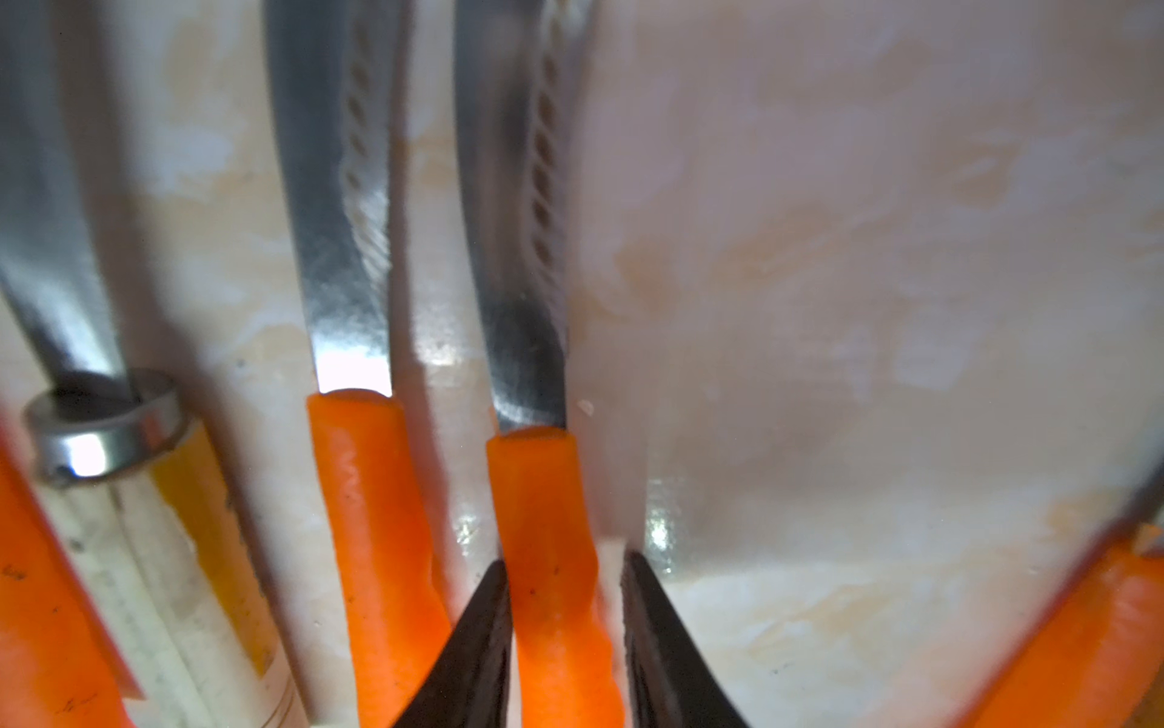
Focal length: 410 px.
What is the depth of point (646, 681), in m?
0.08
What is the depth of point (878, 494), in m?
0.08
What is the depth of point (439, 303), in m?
0.07
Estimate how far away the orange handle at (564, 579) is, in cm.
8.4
